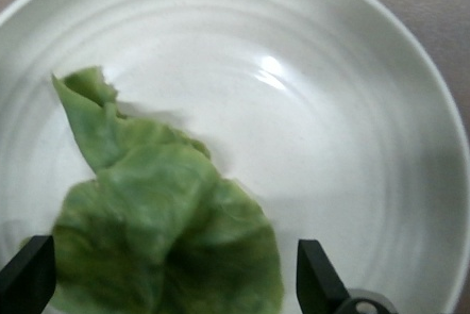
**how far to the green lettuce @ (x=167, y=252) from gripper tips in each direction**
2 millimeters to the left / 10 millimeters up / 15 millimeters back

